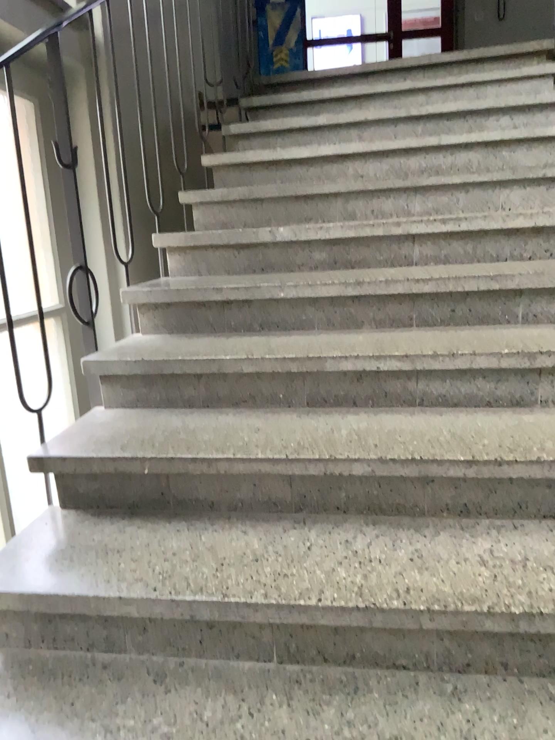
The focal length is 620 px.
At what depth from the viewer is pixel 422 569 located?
1211mm

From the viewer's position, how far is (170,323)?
6.82ft

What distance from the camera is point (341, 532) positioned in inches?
54.6

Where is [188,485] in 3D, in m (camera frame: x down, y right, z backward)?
(0.30, -0.21, -1.50)

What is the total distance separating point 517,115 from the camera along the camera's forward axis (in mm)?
2592

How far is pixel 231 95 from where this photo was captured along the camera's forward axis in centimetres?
362

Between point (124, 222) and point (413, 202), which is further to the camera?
point (413, 202)

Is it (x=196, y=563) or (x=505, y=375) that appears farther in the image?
(x=505, y=375)

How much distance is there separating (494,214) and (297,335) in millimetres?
908

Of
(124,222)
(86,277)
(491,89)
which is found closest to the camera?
(86,277)

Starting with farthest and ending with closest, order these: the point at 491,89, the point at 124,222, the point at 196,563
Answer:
the point at 491,89
the point at 124,222
the point at 196,563

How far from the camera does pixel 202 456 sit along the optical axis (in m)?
1.45

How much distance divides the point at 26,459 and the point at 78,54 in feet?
4.00

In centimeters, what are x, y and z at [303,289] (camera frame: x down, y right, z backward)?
(-23, 9, -192)

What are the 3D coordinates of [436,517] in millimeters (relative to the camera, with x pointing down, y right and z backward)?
(357, 367, -1411)

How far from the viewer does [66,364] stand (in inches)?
106

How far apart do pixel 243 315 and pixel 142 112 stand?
1684 mm

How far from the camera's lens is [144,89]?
10.3 feet

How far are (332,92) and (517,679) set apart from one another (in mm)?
2993

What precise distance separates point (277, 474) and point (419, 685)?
20.3 inches

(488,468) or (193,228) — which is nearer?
(488,468)

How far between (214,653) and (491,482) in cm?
69

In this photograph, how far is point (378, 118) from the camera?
2.87 meters
